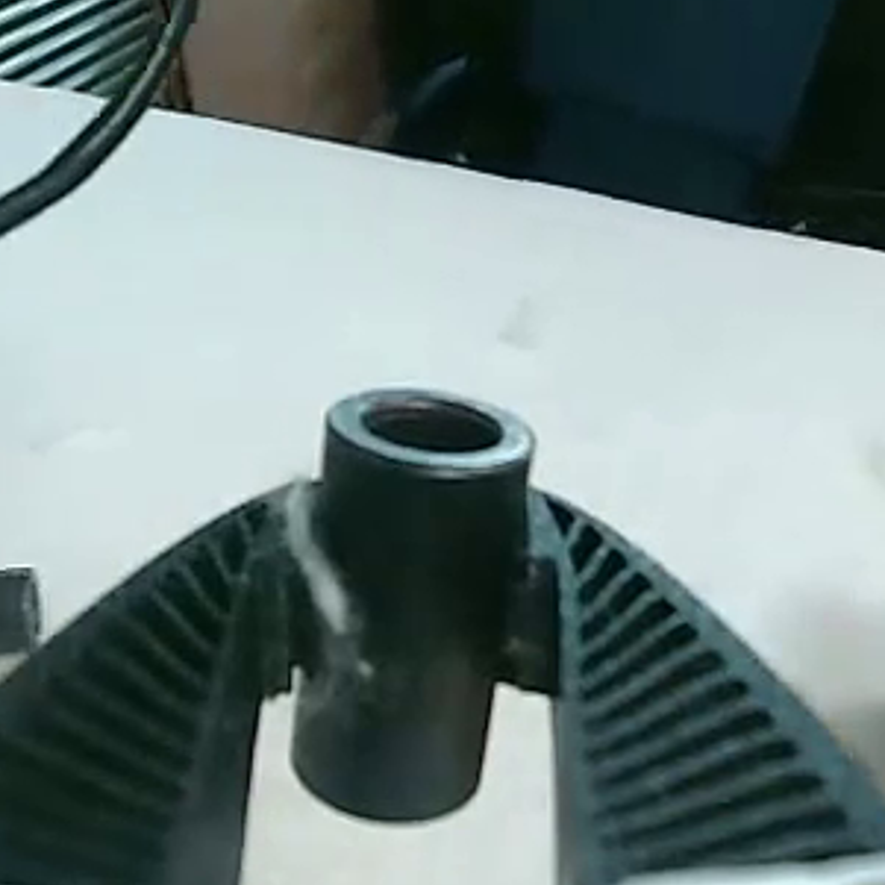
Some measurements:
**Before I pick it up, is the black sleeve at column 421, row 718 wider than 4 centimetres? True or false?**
false

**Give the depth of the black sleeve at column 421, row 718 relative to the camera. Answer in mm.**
125 millimetres

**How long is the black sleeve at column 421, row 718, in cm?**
4.2 centimetres

